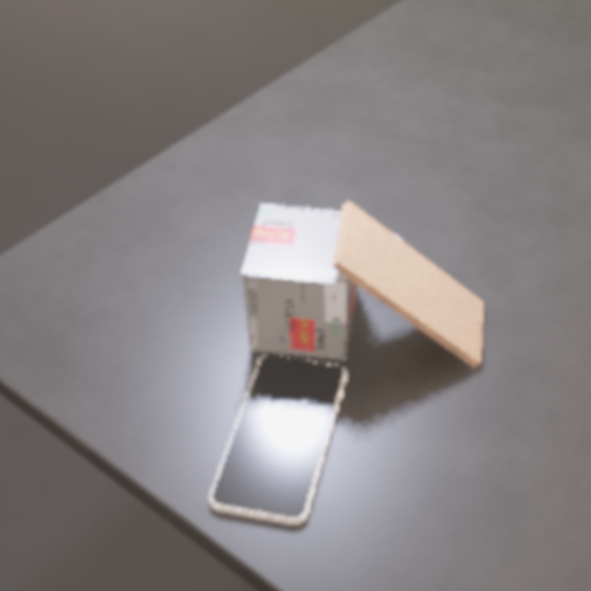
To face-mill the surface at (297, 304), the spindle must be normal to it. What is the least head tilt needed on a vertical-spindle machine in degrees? Approximately 90 deg.
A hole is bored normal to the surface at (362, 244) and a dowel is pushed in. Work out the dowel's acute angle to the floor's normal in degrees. Approximately 39 deg.
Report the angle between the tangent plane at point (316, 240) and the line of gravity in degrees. Approximately 90 deg.
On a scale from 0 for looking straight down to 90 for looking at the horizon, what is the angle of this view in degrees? Approximately 45 deg.
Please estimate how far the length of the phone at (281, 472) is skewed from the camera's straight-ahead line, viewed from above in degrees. Approximately 16 deg.
